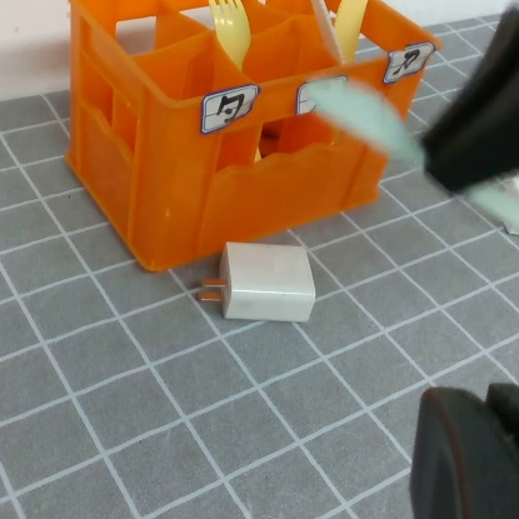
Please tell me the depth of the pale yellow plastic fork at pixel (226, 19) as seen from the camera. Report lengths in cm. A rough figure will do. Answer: around 49 cm
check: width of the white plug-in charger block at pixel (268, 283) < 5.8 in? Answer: yes
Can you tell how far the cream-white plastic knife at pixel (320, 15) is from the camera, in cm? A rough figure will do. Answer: around 49 cm
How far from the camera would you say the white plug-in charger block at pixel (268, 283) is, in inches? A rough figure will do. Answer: around 18 in
